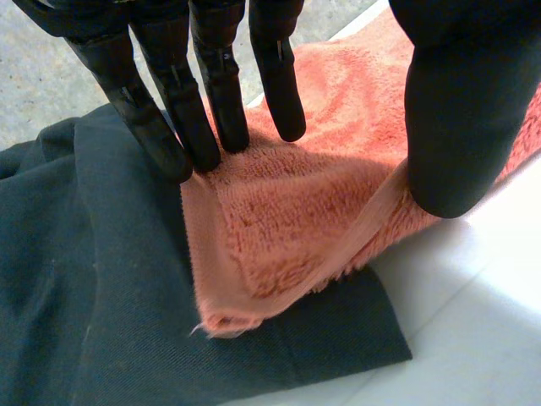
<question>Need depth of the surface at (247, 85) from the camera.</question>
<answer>It's about 60.1cm away.</answer>
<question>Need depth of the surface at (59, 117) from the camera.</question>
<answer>It's about 51.9cm away.</answer>
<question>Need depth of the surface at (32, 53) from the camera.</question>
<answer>It's about 48.1cm away.</answer>
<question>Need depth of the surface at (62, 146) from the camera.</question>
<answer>It's about 18.2cm away.</answer>
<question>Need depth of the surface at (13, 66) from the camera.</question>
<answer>It's about 47.8cm away.</answer>
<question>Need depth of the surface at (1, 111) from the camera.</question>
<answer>It's about 49.2cm away.</answer>
